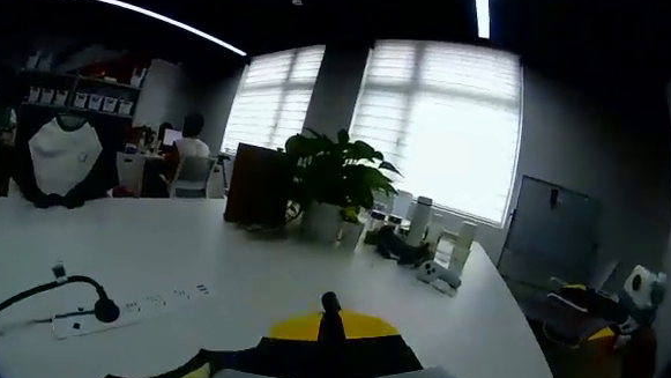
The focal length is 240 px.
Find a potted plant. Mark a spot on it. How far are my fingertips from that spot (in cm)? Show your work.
Where the fingertips would meet: pixel (329, 296), depth ≈ 12.4 cm
Potted plant: pixel (340, 172), depth ≈ 74.7 cm
Forward = object depth − fingertip depth = 74.7 − 12.4 = 62.3 cm
Right of the fingertips ≈ 2.1 cm
Down from the fingertips ≈ -14.5 cm
Straight-line distance = √(forward² + right² + down²) = √(62.3² + 2.1² + (-14.5)²) = 64.0 cm
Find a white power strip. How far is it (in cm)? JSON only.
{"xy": [153, 305], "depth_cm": 23.8}
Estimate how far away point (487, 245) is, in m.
1.840
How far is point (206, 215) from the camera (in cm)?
69.9
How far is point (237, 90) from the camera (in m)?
3.667
